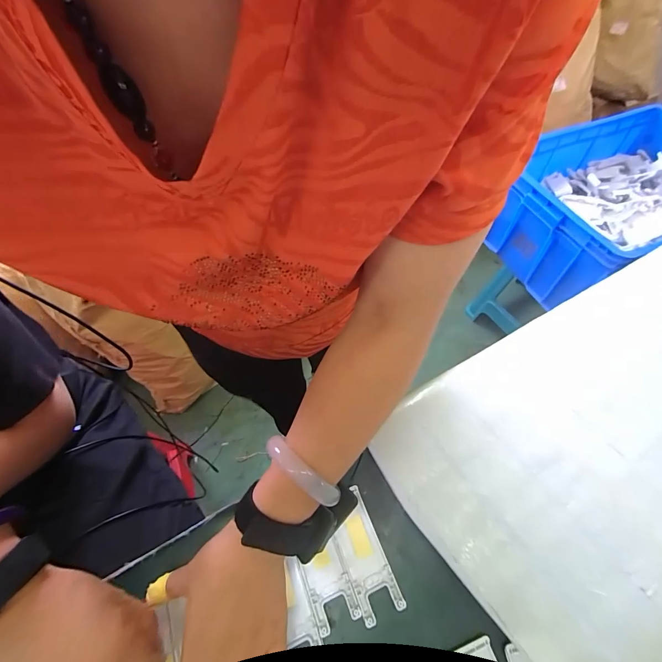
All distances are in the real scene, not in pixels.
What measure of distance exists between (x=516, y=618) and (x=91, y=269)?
0.422m

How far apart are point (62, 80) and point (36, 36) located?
0.046ft

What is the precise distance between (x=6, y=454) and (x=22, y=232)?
1.064ft

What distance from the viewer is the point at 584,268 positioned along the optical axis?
0.698 meters

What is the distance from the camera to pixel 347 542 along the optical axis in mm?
326

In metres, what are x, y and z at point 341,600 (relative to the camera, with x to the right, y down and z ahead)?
(0.009, 0.244, 0.301)

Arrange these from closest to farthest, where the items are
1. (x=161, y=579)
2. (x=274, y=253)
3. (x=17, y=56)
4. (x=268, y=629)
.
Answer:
(x=17, y=56), (x=274, y=253), (x=268, y=629), (x=161, y=579)

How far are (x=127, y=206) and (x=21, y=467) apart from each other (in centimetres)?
37.6

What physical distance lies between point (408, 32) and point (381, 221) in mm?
74

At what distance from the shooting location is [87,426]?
529 mm

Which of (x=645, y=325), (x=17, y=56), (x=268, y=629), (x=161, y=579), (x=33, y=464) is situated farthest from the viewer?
(x=645, y=325)

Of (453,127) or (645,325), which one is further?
(645,325)

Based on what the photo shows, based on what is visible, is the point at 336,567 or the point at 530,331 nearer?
the point at 336,567

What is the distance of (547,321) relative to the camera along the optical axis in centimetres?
47.2

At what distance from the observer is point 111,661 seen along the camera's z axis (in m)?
0.219

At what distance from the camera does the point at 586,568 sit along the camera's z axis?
306 mm

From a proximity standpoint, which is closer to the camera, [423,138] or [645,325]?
[423,138]

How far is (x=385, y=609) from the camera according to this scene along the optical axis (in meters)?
0.299

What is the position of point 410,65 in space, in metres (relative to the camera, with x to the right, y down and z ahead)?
(0.032, -0.107, 0.134)

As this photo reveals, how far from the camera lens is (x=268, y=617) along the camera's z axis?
260 mm

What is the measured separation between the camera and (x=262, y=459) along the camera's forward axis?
107.1 centimetres

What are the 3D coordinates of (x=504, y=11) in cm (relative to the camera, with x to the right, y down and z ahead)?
(6.1, -11.3, 11.7)

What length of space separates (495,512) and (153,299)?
0.366 meters
